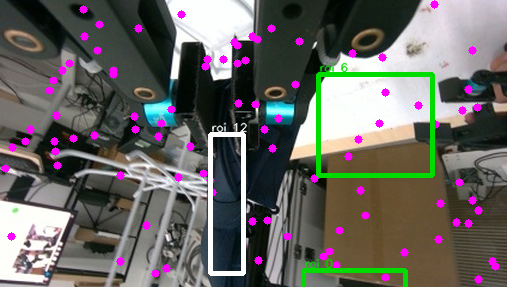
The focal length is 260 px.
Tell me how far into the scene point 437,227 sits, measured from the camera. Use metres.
Roughly 1.51 m.
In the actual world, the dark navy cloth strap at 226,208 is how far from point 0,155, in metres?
Roughly 1.46 m.
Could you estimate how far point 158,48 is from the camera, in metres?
Roughly 0.07 m.
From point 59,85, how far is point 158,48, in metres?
Roughly 2.26 m.
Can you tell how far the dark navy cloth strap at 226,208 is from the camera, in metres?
Roughly 0.12 m.
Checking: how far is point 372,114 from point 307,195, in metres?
Roughly 1.93 m.
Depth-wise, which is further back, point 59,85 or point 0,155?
Point 59,85.
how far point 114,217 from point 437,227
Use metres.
Roughly 3.16 m.
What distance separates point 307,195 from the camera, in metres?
Roughly 2.30 m.
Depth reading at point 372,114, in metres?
Roughly 0.46 m.
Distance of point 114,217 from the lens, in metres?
Roughly 3.06 m.
